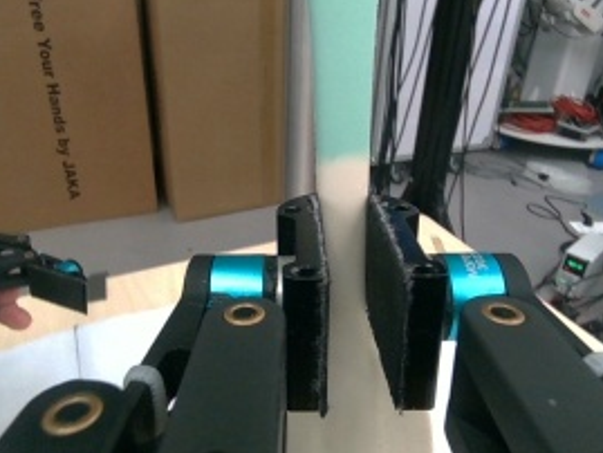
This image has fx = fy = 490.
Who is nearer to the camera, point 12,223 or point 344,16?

point 344,16

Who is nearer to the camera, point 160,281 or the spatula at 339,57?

the spatula at 339,57

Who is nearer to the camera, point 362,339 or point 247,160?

point 362,339

